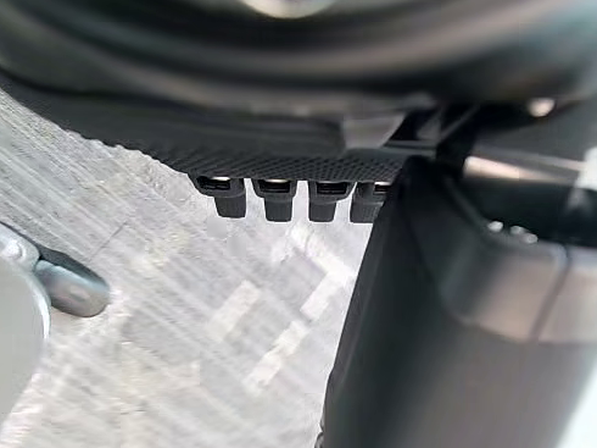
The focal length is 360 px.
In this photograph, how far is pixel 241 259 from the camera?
608 millimetres

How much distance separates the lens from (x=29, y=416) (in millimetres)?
487

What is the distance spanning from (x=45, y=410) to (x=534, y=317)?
0.646 metres

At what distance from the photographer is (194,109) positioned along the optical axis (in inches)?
2.06

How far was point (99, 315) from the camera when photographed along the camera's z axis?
527mm

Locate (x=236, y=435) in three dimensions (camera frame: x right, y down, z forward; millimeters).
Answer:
(-105, 360, 593)

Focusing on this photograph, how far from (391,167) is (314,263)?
1.949 ft

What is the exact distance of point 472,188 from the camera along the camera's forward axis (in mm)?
48

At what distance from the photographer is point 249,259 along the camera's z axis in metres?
0.612

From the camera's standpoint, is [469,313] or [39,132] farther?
[39,132]

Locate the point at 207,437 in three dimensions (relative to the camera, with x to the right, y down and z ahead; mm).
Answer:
(-150, 353, 575)

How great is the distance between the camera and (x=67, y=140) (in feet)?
1.747

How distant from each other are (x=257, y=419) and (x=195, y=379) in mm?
136

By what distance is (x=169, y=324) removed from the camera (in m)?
0.562

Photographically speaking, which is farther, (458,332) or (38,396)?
(38,396)

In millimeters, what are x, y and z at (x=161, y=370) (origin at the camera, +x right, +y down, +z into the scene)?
(-215, 230, 553)

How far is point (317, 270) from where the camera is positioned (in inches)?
25.97

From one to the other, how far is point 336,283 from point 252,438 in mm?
309

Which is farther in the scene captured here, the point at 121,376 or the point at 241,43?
the point at 121,376

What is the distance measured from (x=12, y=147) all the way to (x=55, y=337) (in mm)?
267

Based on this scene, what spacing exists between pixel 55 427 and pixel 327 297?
0.461 m
